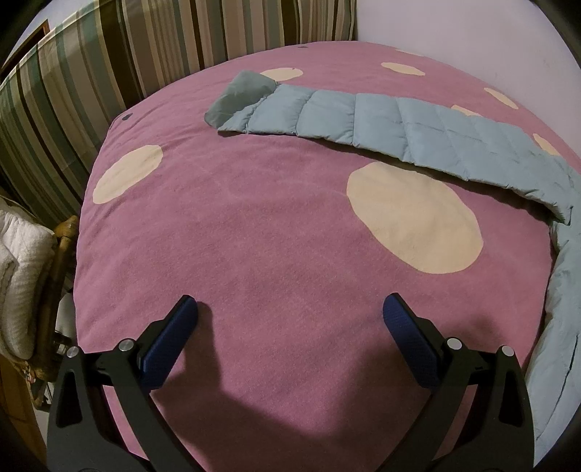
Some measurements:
Locate the bed with one point. (x=254, y=225)
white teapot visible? Nope
